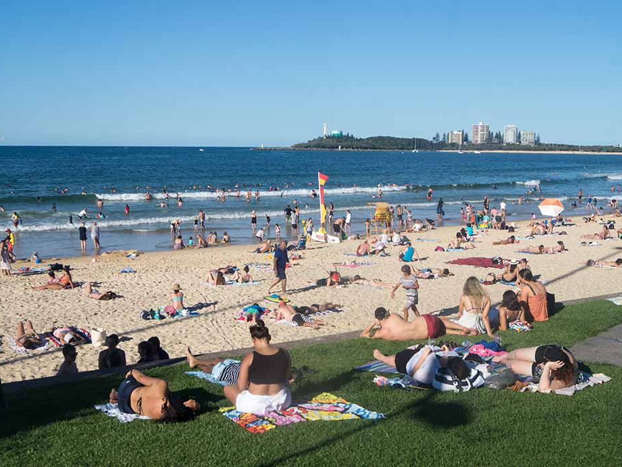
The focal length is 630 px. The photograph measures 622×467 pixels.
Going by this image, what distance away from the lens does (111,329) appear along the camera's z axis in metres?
12.9

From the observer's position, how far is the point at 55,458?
4.95 meters

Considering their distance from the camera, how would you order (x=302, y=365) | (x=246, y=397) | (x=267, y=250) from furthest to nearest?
(x=267, y=250) > (x=302, y=365) > (x=246, y=397)

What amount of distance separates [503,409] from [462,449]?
1077 mm

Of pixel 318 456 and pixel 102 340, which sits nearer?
pixel 318 456

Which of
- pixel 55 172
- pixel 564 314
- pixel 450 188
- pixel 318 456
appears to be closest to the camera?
pixel 318 456

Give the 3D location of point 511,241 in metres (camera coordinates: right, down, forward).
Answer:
(8.24, 0.33, 25.67)

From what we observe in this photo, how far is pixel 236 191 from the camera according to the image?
5489 cm

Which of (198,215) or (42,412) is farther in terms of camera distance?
(198,215)

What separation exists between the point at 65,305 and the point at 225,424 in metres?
10.7

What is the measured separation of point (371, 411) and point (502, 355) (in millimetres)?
2308

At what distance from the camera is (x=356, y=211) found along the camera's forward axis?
42.2 metres

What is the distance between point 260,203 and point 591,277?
31915 millimetres

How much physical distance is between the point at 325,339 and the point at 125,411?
12.6 ft

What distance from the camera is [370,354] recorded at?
816 cm

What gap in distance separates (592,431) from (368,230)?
25.3 metres

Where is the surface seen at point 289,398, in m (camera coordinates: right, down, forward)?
(-0.21, 1.58, 6.03)

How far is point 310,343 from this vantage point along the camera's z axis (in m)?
8.89

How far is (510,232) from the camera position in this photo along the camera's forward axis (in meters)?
30.1

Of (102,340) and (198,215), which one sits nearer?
(102,340)

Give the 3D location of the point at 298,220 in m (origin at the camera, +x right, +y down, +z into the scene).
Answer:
(-0.67, -0.71, 35.05)

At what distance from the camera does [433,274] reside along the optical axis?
59.9ft

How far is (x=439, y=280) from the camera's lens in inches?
700
